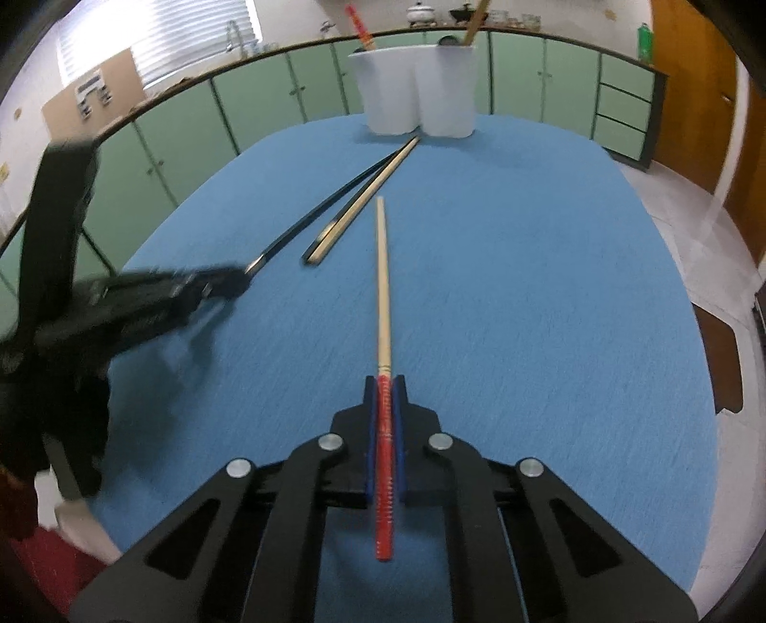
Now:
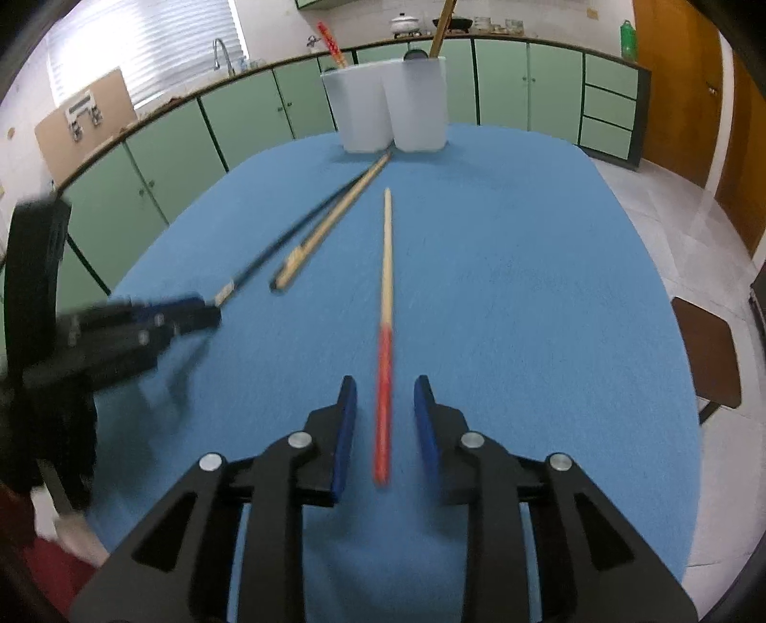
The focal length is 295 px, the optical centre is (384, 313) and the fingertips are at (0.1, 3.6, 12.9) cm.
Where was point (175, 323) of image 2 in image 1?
[208, 284]
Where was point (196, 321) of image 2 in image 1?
[226, 287]
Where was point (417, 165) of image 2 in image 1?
[445, 149]
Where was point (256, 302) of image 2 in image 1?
[286, 274]
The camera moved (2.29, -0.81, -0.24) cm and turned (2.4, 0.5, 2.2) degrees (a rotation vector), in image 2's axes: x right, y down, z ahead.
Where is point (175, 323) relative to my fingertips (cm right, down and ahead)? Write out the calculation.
Same point in image 1: (208, 284)
Lens distortion: too large to triangulate
Depth by eye ≈ 14.3 cm
Right of the camera ≈ -12.4 cm
Down from the camera ≈ 0.6 cm
From the fingertips = (right, down, depth) − fingertips = (-12.4, 0.6, 14.3) − (0.1, 3.6, 12.9) = (-12.5, -3.0, 1.4) cm
Is that point where the fingertips would close? no
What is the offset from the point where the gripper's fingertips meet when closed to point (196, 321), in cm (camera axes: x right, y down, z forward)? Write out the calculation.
Same point in image 1: (226, 287)
Lens distortion: too large to triangulate
Depth by eye ≈ 16.2 cm
Right of the camera ≈ -12.1 cm
Down from the camera ≈ 0.5 cm
From the fingertips = (right, down, depth) − fingertips = (-12.1, 0.5, 16.2) − (0.1, 3.6, 12.9) = (-12.2, -3.1, 3.3) cm
Is that point where the fingertips would close? no
